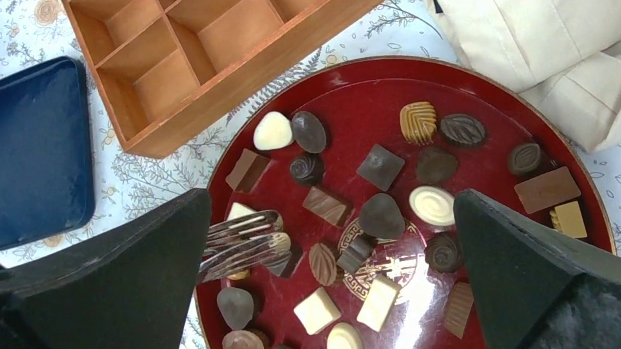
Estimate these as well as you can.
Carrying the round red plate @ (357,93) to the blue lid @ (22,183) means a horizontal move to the left in the frame.
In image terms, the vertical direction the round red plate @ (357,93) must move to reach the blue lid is down.
